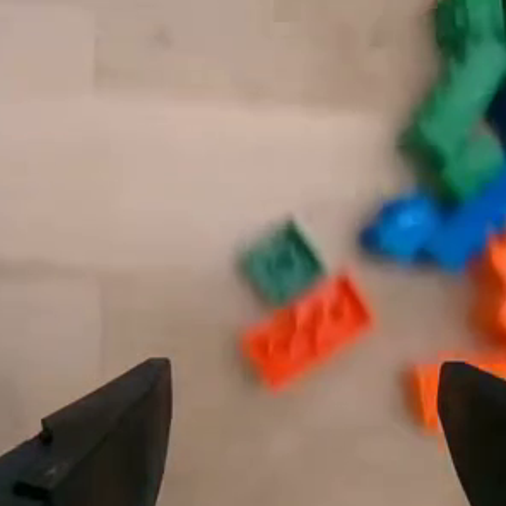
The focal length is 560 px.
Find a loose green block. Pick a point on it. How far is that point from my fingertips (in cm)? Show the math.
Where the fingertips would meet: at (302, 391), depth ~ 11.0 cm
Loose green block: at (282, 260), depth ~ 28.1 cm
Forward = object depth - fingertip depth = 28.1 - 11.0 = 17.1 cm
Right of the fingertips ~ 0.6 cm
Down from the fingertips ~ -3.6 cm
Total distance = sqrt(forward**2 + right**2 + down**2) = sqrt(17.1**2 + 0.6**2 + (-3.6)**2) = 17.5 cm
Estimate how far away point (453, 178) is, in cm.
27.5
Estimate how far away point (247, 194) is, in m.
0.295
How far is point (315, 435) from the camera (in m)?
0.301
